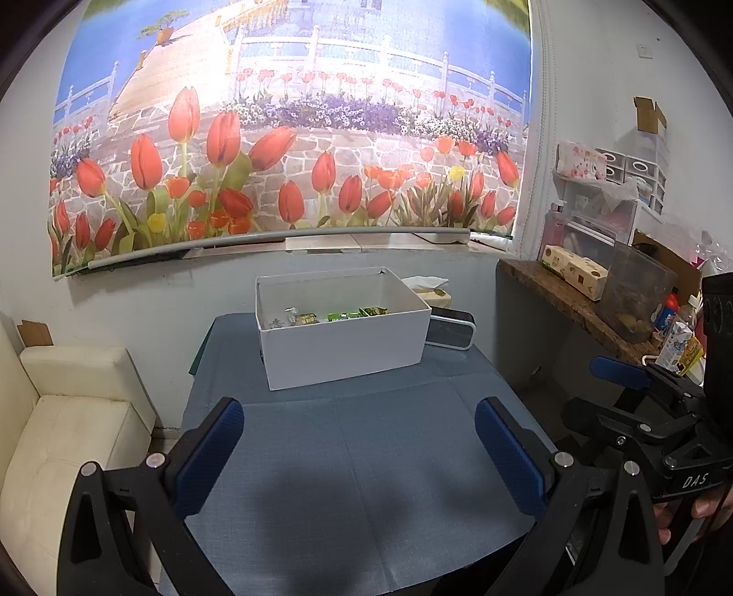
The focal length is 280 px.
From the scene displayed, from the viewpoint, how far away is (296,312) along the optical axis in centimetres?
60.7

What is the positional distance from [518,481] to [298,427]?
1.178 ft

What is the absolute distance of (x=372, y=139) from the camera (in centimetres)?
57.3

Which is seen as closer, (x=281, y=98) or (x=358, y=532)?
(x=358, y=532)

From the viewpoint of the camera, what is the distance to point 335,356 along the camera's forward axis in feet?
1.476

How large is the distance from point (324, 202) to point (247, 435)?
52.5cm

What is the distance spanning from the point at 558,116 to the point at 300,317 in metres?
1.035

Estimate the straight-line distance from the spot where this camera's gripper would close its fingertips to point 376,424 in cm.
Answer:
29.7

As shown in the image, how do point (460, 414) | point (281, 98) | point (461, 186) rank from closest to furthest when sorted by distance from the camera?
point (460, 414), point (281, 98), point (461, 186)

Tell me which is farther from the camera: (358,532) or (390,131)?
(390,131)

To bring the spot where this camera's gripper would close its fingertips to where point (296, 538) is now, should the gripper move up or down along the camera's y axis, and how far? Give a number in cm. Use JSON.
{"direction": "down", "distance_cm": 21.3}

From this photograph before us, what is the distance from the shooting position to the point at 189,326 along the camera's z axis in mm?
695

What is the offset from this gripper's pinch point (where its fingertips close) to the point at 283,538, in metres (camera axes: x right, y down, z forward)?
(-0.087, 0.214, 0.104)

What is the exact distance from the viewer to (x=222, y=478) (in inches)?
11.37

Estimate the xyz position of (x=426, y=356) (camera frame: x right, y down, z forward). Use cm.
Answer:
(13.0, 8.0, 55.0)

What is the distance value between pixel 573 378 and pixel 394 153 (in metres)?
1.380

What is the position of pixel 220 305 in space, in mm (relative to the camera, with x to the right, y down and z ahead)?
(-381, -31, 693)

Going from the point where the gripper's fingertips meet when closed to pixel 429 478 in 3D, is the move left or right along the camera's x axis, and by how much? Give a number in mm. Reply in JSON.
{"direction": "right", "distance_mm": 90}

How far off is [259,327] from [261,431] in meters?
0.152

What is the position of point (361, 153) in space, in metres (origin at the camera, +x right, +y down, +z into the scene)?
(0.001, -0.386, 0.588)

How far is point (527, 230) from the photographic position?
31.92 inches

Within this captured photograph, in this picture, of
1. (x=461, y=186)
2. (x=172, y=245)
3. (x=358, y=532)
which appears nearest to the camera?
(x=358, y=532)

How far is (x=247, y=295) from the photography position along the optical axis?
701 millimetres

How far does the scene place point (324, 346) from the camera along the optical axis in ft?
1.418

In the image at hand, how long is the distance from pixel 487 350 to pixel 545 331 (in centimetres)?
35.9

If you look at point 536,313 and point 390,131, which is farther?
point 536,313

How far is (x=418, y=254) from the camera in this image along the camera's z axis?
76.6 centimetres
